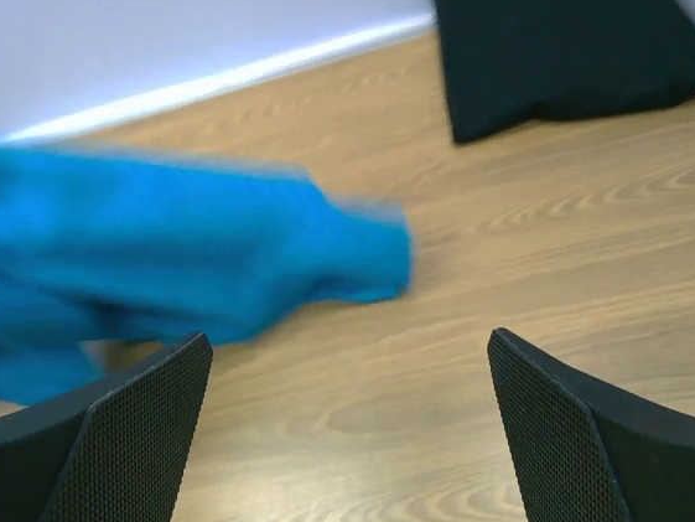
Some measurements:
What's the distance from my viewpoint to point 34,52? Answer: 630mm
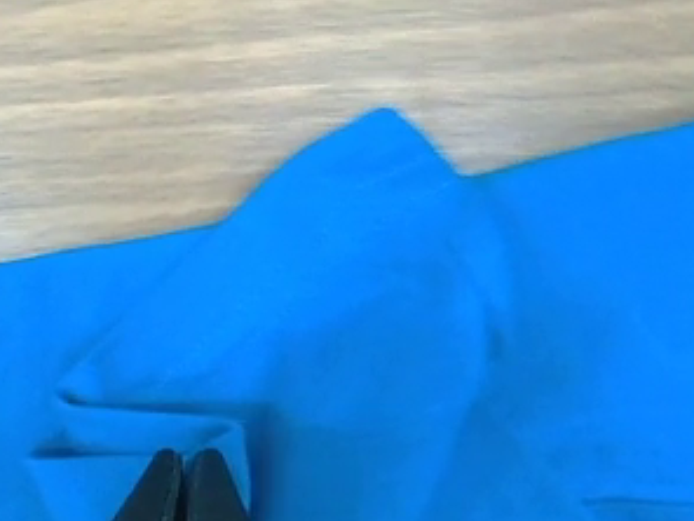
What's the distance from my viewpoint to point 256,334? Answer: 175mm
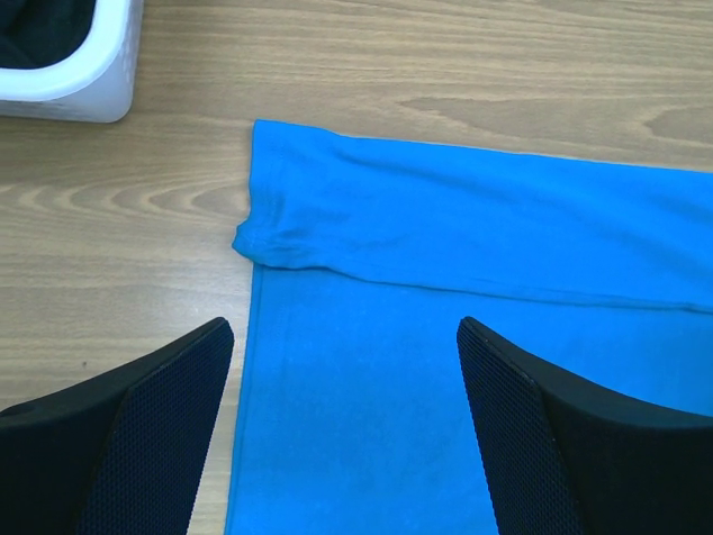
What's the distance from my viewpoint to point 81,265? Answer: 279mm
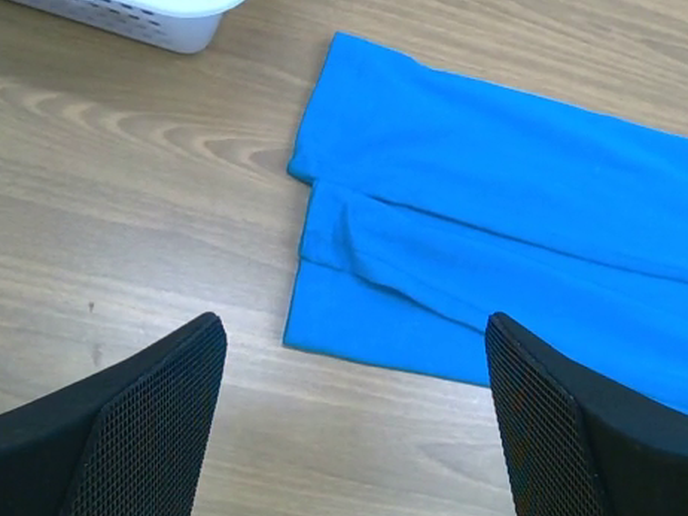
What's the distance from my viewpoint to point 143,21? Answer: 307mm
